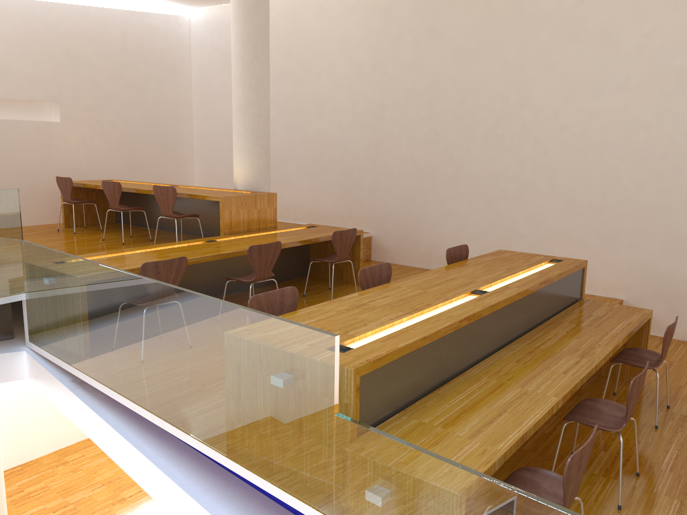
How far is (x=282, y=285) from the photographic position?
253 inches

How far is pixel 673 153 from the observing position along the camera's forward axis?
562cm

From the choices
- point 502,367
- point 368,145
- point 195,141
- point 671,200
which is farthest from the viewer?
point 195,141

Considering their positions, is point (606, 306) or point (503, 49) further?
point (503, 49)

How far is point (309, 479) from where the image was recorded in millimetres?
2471

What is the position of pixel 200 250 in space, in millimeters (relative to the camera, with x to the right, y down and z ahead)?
(-1206, -59, 5009)

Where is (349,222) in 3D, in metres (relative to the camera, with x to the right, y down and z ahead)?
(0.08, -0.47, 8.11)

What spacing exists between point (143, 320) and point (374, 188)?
4.93m

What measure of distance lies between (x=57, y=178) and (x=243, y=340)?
5.83 metres

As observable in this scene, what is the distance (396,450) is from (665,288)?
474cm

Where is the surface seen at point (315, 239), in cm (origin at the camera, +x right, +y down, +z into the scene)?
(-27, -17, 581)

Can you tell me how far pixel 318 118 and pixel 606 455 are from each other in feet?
19.3

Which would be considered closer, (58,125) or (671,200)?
(671,200)

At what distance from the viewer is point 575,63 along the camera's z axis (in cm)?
604

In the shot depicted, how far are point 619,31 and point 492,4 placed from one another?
140cm

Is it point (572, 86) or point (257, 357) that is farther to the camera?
point (572, 86)

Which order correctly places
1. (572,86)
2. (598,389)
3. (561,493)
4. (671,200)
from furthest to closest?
(572,86) > (671,200) > (598,389) > (561,493)

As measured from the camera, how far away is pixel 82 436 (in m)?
8.97

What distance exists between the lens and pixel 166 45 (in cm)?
927

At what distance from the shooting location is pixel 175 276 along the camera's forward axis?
4.21 meters

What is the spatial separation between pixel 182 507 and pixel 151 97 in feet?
24.5

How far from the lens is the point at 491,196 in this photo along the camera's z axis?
6.79m

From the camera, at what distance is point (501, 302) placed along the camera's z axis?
3.52m
